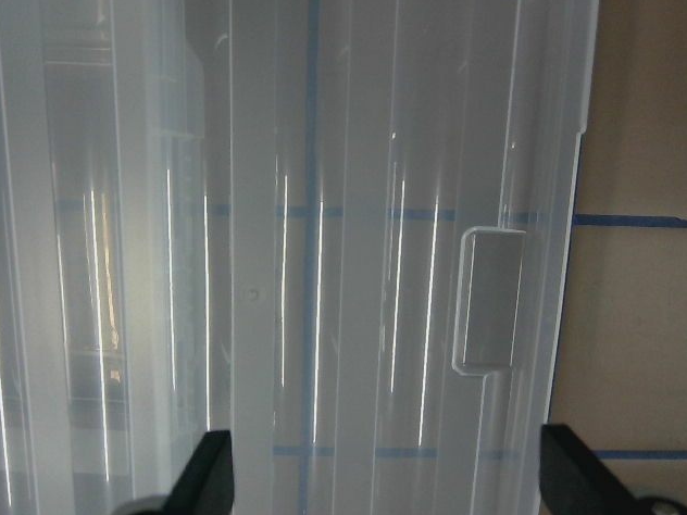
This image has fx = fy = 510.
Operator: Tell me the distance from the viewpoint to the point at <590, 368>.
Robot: Depth: 495 millimeters.
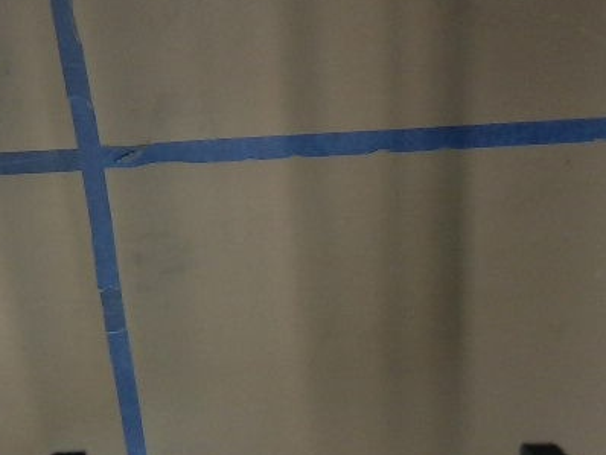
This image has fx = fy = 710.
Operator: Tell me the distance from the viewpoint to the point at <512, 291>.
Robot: Depth: 321 millimeters.
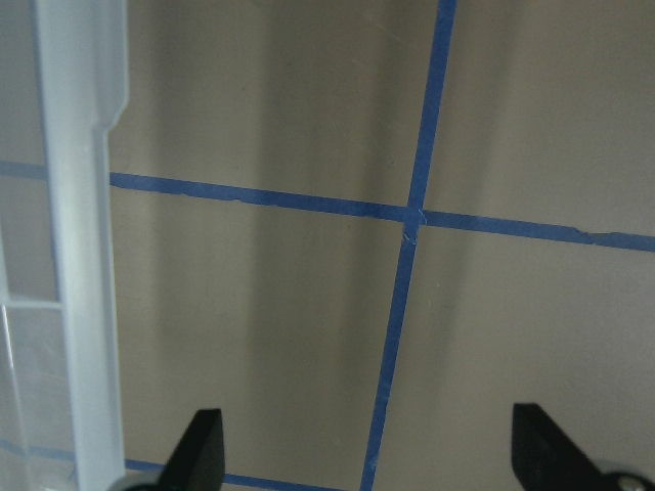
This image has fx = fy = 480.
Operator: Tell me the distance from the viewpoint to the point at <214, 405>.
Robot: Depth: 369 millimeters.
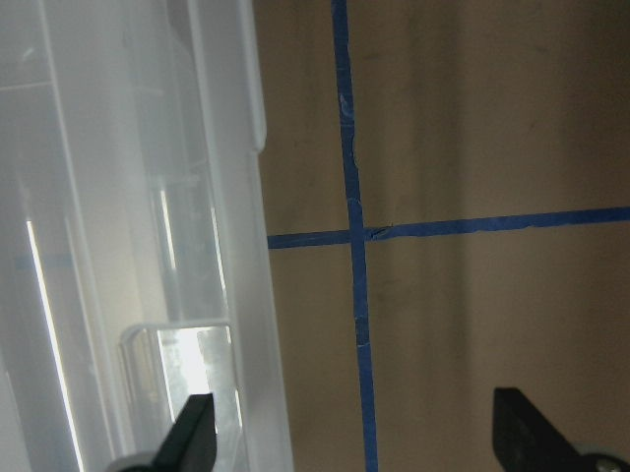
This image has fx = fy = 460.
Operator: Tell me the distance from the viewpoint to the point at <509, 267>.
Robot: Depth: 329 millimeters.
